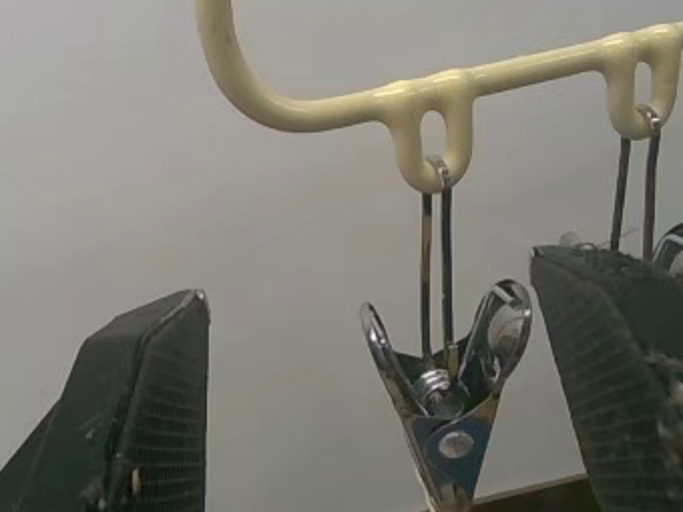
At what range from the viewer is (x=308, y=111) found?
0.288 feet

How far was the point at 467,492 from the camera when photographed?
0.506 feet

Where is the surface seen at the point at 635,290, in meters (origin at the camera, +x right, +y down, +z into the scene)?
(0.030, 0.003, 0.083)

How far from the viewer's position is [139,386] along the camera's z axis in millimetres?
76

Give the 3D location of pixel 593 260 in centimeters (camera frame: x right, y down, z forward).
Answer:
(3.0, 0.0, 9.4)

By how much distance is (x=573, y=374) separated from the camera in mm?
98

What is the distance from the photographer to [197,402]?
9.8 cm

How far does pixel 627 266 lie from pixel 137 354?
0.054 meters

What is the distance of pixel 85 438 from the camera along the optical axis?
69 mm

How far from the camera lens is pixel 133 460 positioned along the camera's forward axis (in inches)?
2.76

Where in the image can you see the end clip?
[446,404]

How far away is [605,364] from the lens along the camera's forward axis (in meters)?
0.083
